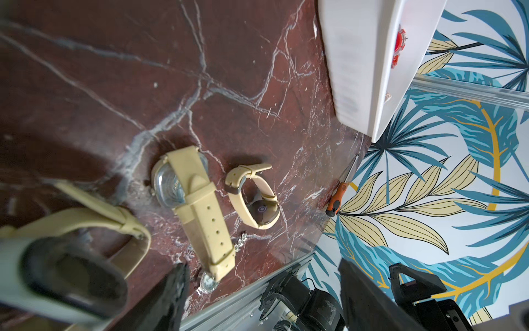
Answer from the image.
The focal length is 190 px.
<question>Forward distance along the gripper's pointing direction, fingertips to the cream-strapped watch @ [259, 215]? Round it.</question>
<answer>8 cm forward.</answer>
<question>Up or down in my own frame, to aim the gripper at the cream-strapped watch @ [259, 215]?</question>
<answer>Down.</answer>
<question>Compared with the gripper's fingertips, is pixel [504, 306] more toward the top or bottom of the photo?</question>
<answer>Bottom.</answer>
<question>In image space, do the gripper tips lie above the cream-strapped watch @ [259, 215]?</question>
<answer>No.</answer>
